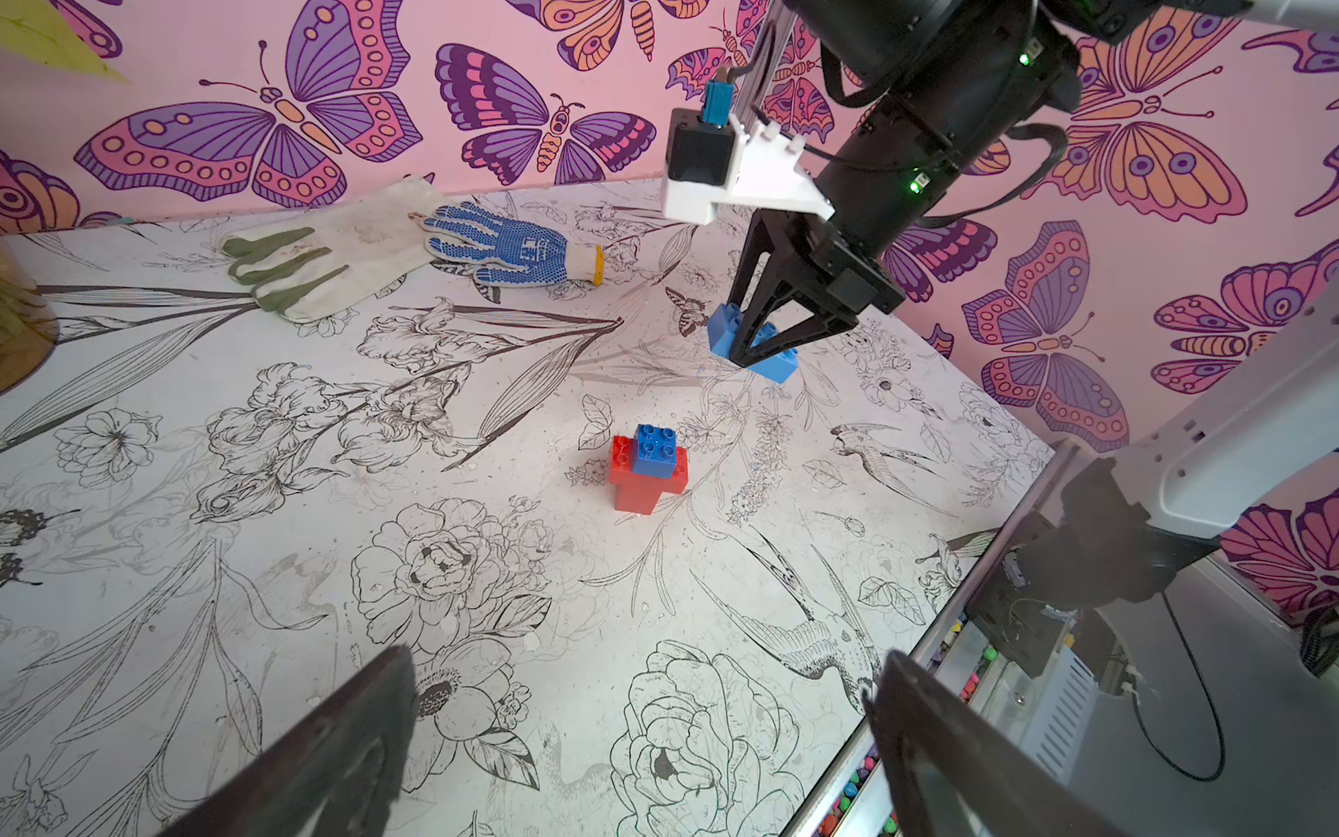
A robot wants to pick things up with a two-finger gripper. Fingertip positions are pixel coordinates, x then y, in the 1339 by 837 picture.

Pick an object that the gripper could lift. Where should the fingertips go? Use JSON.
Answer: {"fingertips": [[596, 455], [698, 476]]}

